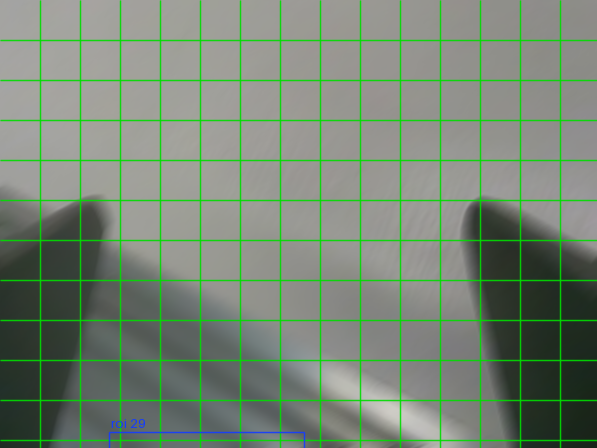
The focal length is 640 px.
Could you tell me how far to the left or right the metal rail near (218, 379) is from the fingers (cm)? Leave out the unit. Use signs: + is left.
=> +3.2
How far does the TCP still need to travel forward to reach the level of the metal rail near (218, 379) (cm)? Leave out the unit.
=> 2.8
